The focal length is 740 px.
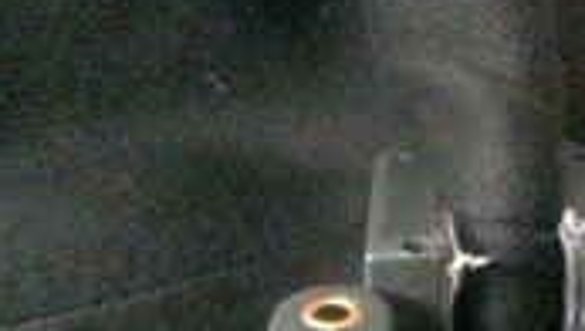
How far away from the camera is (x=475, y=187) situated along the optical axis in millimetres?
86

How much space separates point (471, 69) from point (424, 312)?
0.03 m

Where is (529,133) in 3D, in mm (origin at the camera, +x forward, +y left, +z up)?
(84, -28, 4)

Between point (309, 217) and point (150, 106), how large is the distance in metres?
0.03

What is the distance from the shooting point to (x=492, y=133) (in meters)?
0.09

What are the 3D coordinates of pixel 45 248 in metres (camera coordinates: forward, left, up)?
(0.122, 0.038, -0.013)

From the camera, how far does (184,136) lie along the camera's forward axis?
12.4cm

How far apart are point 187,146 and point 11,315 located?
37 millimetres

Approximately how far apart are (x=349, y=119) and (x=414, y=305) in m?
0.05

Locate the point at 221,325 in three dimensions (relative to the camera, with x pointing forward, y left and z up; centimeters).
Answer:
(11.9, 1.1, -2.5)

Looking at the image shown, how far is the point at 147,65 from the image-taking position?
0.12 meters

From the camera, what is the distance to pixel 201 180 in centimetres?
12.2

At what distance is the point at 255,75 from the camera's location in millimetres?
121

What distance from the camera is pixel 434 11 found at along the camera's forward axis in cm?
9.0

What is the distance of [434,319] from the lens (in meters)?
0.08

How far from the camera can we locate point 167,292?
0.12 metres

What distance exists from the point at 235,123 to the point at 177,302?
0.03 meters
